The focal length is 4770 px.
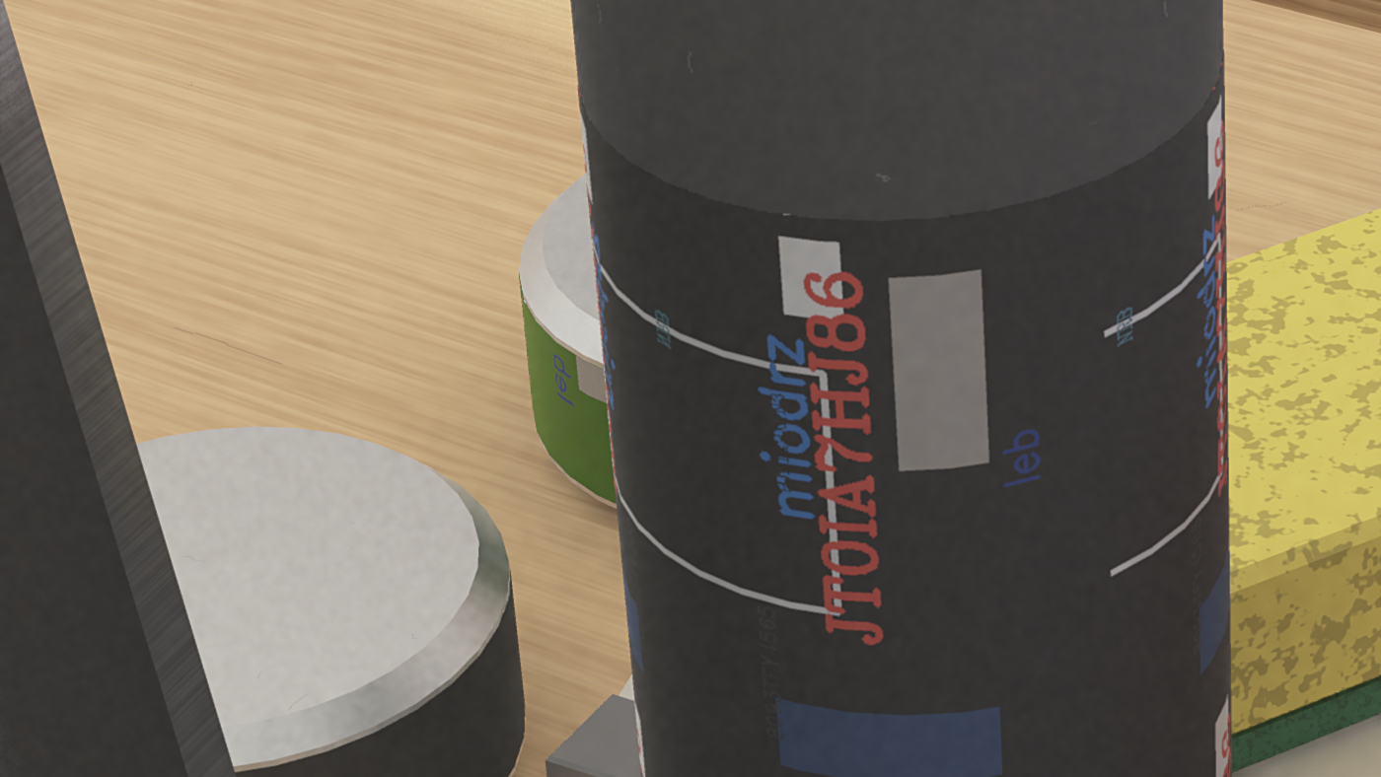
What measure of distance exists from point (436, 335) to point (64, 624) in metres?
0.24

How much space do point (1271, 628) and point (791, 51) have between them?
185 millimetres

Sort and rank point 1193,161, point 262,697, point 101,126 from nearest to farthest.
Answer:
point 1193,161 → point 262,697 → point 101,126

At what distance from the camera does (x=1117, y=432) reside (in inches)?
21.82

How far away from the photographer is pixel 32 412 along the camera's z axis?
0.56 m

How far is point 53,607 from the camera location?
57.1cm

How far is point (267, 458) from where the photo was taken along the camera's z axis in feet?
2.34

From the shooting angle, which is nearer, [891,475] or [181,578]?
[891,475]

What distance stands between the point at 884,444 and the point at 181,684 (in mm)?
103

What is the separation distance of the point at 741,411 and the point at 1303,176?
0.985 feet

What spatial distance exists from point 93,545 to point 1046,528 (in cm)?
11.6

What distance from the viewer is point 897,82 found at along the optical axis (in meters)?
0.52

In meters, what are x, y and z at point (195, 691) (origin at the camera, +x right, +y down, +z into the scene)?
(-0.062, 0.038, 0.598)

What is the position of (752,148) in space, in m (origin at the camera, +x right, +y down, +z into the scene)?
(0.007, -0.027, 0.530)

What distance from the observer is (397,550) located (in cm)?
68.9

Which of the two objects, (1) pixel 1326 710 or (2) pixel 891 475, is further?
(1) pixel 1326 710

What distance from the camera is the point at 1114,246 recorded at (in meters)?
0.54

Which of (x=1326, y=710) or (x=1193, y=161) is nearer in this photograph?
(x=1193, y=161)

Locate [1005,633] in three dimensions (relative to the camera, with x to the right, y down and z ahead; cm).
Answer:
(3.7, 2.9, 56.2)

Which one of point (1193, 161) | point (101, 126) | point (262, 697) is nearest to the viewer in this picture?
point (1193, 161)

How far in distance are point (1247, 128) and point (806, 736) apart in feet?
0.98

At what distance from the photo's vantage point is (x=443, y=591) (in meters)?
0.68

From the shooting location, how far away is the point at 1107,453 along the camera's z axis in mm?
555
